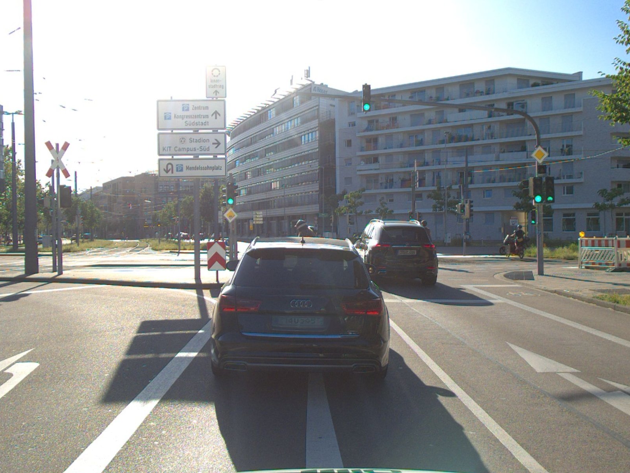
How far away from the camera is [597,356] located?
8111 mm

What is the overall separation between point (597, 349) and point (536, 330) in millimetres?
1435

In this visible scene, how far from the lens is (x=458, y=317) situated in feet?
37.3

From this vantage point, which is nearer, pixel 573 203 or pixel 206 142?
pixel 206 142

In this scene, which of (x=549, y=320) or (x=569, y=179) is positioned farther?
(x=569, y=179)

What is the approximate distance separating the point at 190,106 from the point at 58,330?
9560mm

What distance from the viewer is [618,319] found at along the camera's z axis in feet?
37.3

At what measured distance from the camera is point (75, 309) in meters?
13.0

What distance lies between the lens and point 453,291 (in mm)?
16301

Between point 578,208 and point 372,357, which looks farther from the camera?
point 578,208

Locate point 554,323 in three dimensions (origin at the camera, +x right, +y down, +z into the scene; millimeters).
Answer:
(4122, 1415, 10905)

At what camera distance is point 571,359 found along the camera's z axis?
782 cm

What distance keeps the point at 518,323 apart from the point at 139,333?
20.3 ft

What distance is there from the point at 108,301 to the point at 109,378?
7.63m

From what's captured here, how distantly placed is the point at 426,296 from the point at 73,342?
839 centimetres

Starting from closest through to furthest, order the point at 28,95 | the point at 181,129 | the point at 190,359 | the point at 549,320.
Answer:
the point at 190,359, the point at 549,320, the point at 181,129, the point at 28,95

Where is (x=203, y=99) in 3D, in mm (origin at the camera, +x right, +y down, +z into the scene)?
(-3232, -3777, 18465)

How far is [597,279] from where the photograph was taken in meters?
18.2

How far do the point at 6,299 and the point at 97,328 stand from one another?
6330mm

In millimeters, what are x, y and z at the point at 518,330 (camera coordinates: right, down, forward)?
(3238, 1417, 10108)

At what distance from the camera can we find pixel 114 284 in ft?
63.8

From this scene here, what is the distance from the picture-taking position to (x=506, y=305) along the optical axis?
13.4 m

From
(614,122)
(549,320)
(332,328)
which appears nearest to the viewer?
(332,328)
